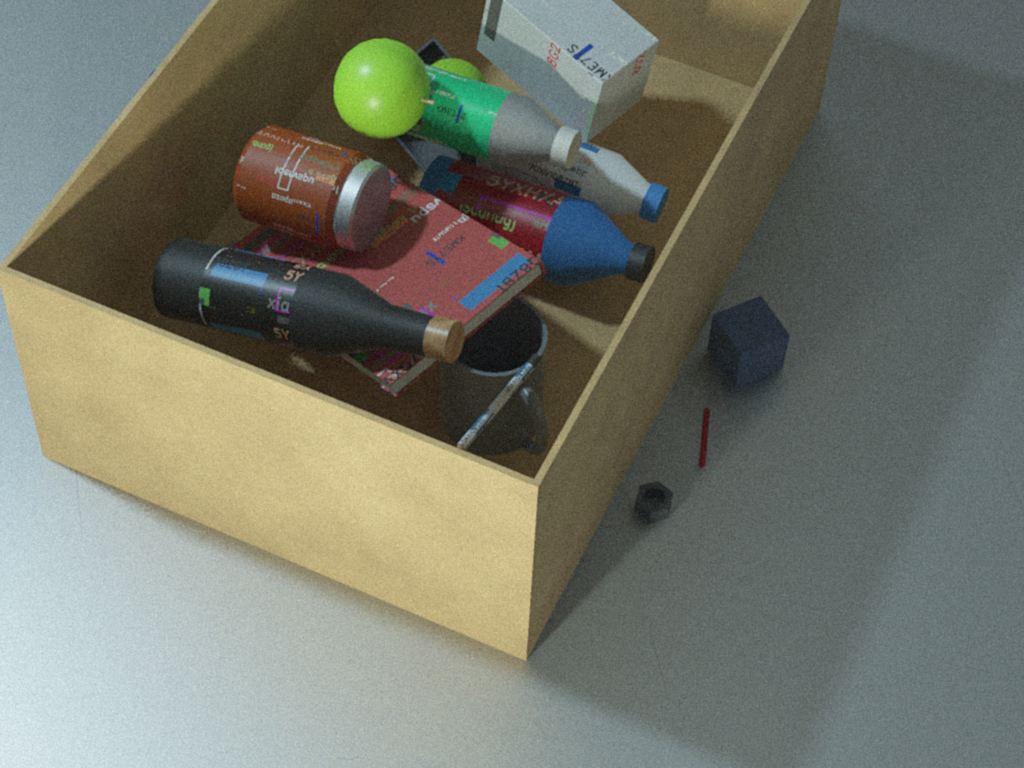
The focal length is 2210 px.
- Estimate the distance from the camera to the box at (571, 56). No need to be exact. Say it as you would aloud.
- One hundred sixty-nine centimetres.
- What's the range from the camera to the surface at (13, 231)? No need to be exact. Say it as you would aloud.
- One hundred seventy-nine centimetres.
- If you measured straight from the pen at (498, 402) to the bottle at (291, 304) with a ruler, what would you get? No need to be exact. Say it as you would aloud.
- Sixteen centimetres.
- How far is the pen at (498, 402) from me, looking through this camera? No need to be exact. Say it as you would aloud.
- One hundred fifty-seven centimetres.
